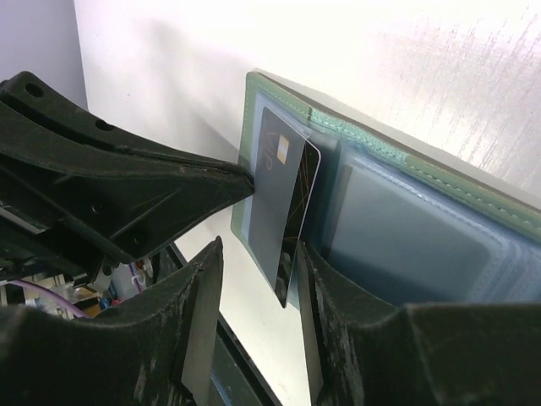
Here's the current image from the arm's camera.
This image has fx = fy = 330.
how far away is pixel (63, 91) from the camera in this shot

about 57.6 centimetres

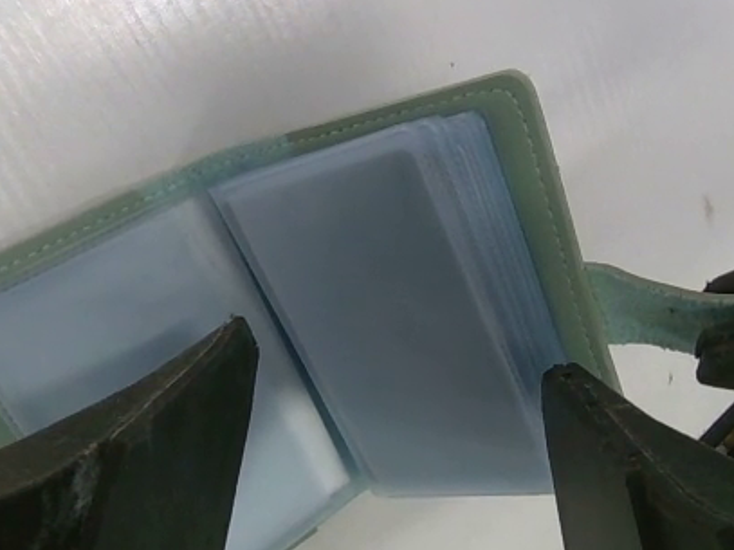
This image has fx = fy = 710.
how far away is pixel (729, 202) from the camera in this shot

about 26.5 centimetres

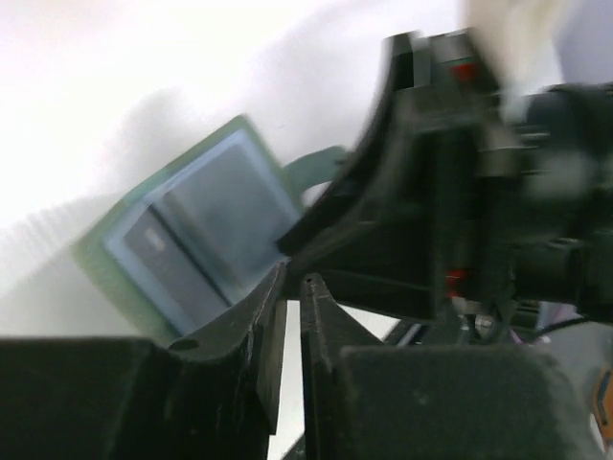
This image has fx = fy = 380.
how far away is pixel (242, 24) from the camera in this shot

about 22.2 centimetres

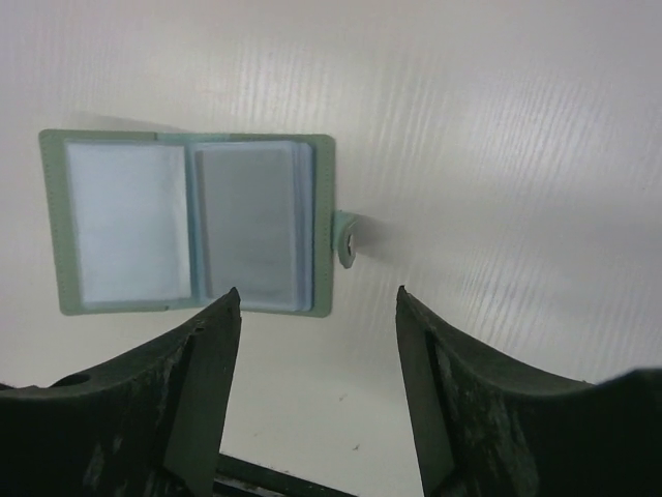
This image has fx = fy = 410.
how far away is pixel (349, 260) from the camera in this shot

about 22.8 centimetres

